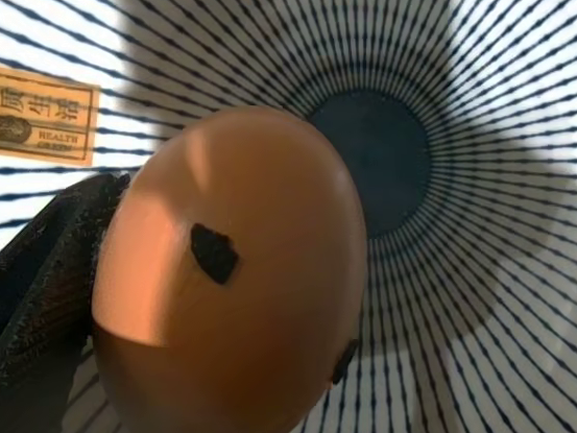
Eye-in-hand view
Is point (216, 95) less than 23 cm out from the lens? Yes.
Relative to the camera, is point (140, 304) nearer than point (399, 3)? Yes.
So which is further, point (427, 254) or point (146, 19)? point (427, 254)
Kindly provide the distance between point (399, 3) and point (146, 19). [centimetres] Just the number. 5.0
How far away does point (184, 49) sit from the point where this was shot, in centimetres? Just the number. 12.6
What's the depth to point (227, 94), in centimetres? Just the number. 13.2
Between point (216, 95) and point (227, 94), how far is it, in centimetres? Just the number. 0.2
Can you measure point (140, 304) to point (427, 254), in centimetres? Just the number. 7.3
